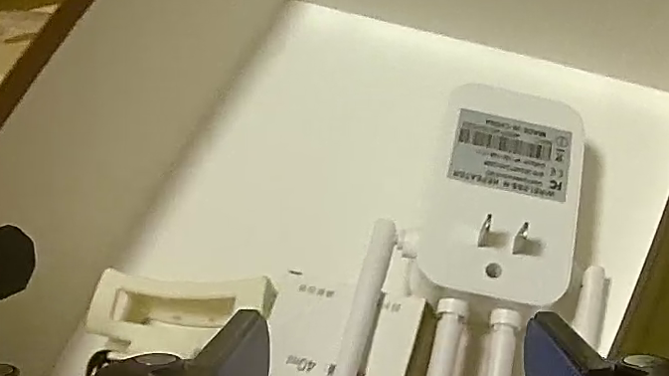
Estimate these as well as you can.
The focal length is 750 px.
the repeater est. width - 5.6 cm
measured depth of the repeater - 27.2 cm
